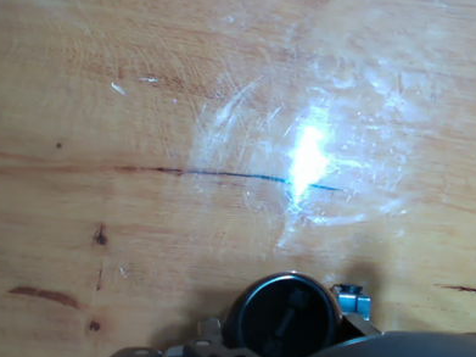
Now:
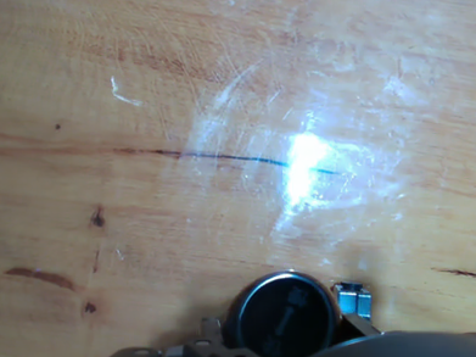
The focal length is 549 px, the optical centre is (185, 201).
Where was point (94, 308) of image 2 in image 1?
[98, 326]
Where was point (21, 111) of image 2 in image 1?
[21, 130]
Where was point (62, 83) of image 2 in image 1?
[62, 101]
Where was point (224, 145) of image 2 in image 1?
[225, 162]
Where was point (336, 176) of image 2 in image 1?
[338, 192]
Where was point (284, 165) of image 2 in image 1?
[285, 182]
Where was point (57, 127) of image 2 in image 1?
[58, 145]
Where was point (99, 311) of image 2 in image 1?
[103, 329]
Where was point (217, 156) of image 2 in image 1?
[218, 173]
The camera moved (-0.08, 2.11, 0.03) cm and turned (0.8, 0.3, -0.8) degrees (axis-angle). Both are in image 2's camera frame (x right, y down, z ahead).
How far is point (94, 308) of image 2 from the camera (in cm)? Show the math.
Same point in image 1: (98, 326)
Lens distortion: small
With the camera's turn undone = (98, 326) rotated by (-0.8, -0.3, 0.8) degrees = (93, 333)
Disparity in y = 333 - 308 = 25 px
Pixels from centre = 333 - 201 = 132 px
Depth = (focal length · move down - pixels from centre · move ahead) / disparity = (549 · 2.11 - 132 · 0.03) / 25 = (1158.39 - 3.96) / 25 = 1154.43 / 25 = 46.2 cm
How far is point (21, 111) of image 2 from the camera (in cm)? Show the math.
Same point in image 1: (21, 130)
Lens distortion: small
With the camera's turn undone = (21, 130) rotated by (-0.8, -0.3, 0.8) degrees = (19, 135)
Disparity in y = 135 - 111 = 24 px
Pixels from centre = 135 - 201 = -66 px
Depth = (focal length · move down - pixels from centre · move ahead) / disparity = (549 · 2.11 - (-66) · 0.03) / 24 = (1158.39 - (-1.98)) / 24 = 1160.37 / 24 = 48.3 cm
